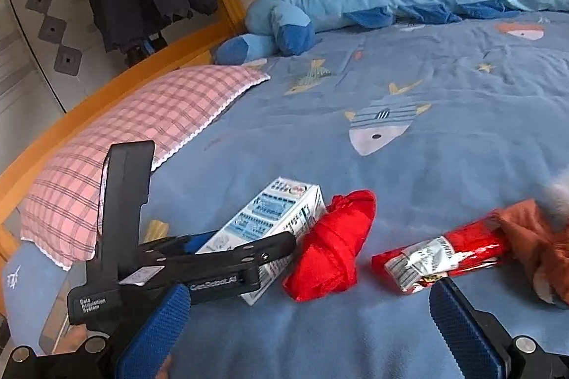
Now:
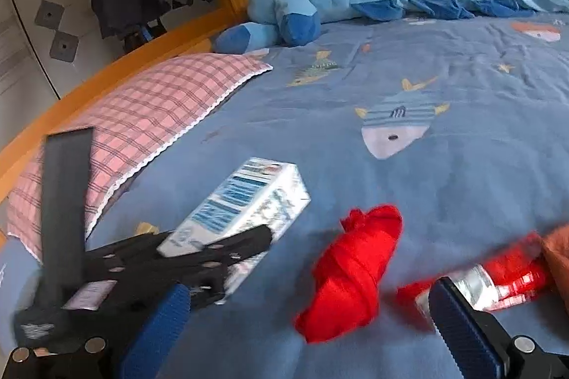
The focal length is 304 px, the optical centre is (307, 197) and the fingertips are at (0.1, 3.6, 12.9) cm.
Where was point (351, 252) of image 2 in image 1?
[331, 228]
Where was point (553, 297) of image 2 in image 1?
[511, 261]
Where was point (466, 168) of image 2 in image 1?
[440, 159]
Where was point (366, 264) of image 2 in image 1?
[345, 239]
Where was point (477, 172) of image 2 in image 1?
[450, 163]
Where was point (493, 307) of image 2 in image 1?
[453, 271]
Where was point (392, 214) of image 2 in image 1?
[368, 197]
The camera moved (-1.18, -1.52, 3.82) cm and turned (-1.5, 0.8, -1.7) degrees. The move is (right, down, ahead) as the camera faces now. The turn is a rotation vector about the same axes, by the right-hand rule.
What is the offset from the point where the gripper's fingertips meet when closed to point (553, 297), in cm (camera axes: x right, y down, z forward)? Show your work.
Same point in image 1: (511, 261)
Lens distortion: too large to triangulate
Depth ≈ 12.9 cm
Right of the camera ≈ 14.6 cm
Down from the camera ≈ 6.0 cm
Offset = (right, down, depth) - fingertips = (14.6, 6.0, 12.9) - (0.1, 3.6, 12.9) = (14.5, 2.4, 0.0) cm
Between the fingers? no
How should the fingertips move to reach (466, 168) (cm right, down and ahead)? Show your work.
Same point in image 1: (440, 159)
Lens distortion: too large to triangulate
Depth ≈ 24.5 cm
Right of the camera ≈ 14.2 cm
Down from the camera ≈ -2.6 cm
Offset = (right, down, depth) - fingertips = (14.2, -2.6, 24.5) - (0.1, 3.6, 12.9) = (14.1, -6.2, 11.6) cm
Between the fingers? no
